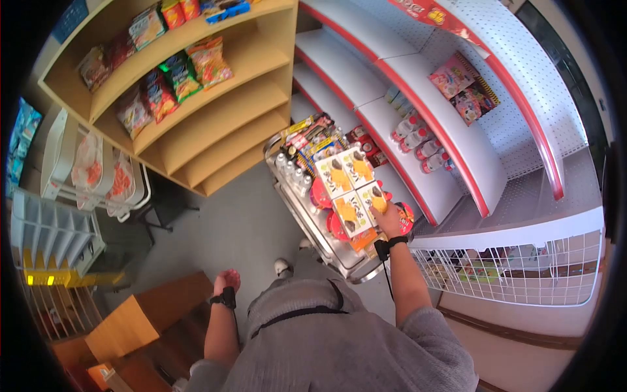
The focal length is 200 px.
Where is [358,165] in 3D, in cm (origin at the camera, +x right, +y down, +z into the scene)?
(16.8, -10.0, 72.7)

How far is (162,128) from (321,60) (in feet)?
2.895

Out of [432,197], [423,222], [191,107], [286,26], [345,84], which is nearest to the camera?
[286,26]

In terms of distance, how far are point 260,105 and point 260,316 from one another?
102.5cm

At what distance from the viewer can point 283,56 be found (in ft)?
2.469

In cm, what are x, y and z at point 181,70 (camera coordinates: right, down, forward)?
(-55.6, -51.7, 59.2)

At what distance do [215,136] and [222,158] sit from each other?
0.723 feet

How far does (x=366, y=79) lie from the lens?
952 millimetres

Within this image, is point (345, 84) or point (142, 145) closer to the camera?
point (142, 145)

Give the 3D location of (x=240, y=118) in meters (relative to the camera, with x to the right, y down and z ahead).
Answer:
(-0.412, -0.418, 1.033)

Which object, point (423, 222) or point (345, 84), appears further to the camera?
point (423, 222)

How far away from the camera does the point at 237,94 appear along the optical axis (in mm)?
936

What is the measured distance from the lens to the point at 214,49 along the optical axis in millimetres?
585

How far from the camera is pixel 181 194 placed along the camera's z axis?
135.8cm

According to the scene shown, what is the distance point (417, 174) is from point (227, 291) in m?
0.909

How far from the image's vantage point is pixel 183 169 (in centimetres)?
106.3

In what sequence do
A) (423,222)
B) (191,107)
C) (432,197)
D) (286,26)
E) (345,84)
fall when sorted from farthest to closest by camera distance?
(423,222) → (345,84) → (432,197) → (191,107) → (286,26)

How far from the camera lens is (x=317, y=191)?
778mm

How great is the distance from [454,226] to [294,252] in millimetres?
1128

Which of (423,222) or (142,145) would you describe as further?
(423,222)

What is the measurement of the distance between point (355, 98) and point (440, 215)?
28.38 inches

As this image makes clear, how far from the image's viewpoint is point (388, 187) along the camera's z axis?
111.2 cm

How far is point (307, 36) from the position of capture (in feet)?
3.175
